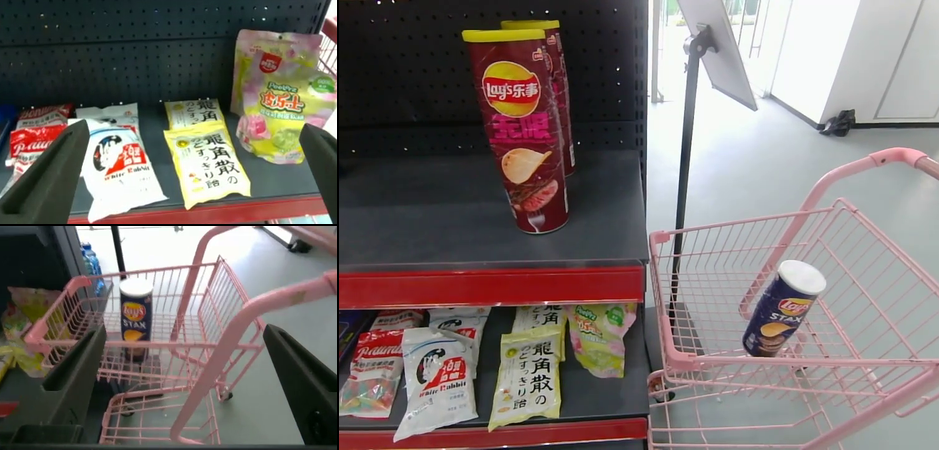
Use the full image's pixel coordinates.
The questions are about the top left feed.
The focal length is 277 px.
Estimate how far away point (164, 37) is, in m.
0.54
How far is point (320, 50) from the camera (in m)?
0.58
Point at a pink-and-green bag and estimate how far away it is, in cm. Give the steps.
Pixel: (282, 84)
Edges: (265, 159), (301, 66)
Size in the image = sqrt((301 - 265)^2 + (159 - 66)^2) = 100 px
Real size ≈ 18.3 cm
Distance from the camera = focal length * real size / size in the image = 277 * 18.3 / 100 = 50.7 cm
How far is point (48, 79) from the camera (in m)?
0.58
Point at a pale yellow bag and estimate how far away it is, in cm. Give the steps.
Pixel: (206, 155)
Edges: (176, 172), (235, 155)
Size in the image = sqrt((235 - 176)^2 + (172 - 155)^2) = 61 px
Real size ≈ 11.7 cm
Distance from the camera = focal length * real size / size in the image = 277 * 11.7 / 61 = 53.1 cm
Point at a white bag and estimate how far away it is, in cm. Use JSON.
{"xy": [114, 169], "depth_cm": 47.7}
